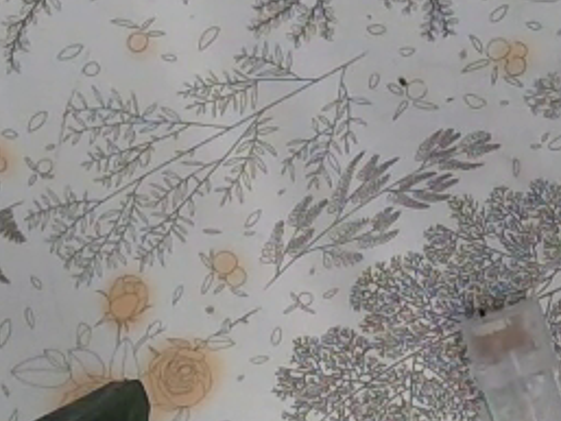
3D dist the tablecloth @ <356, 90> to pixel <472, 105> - 0.048 m
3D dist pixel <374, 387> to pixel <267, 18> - 0.158 m
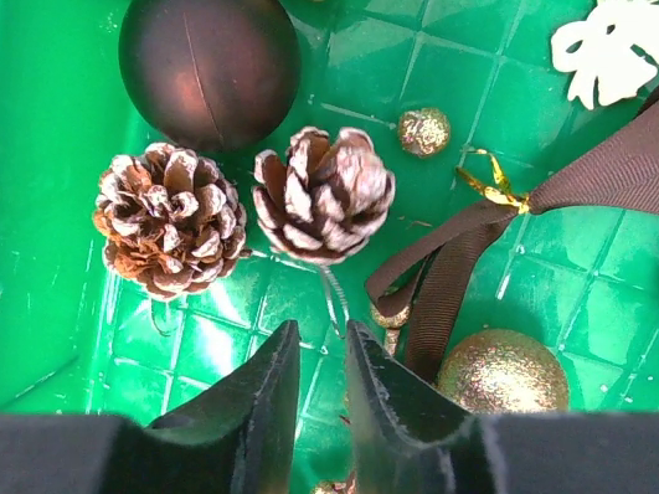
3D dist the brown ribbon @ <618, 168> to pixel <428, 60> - 0.062 m
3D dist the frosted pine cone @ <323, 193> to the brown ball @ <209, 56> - 0.042 m
